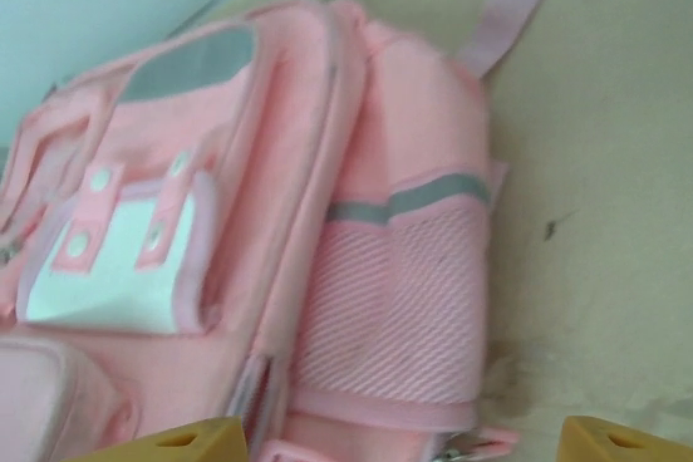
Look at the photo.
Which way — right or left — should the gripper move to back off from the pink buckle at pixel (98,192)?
right
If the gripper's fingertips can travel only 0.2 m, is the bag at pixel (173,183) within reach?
yes
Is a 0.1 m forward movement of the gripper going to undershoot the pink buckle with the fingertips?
yes
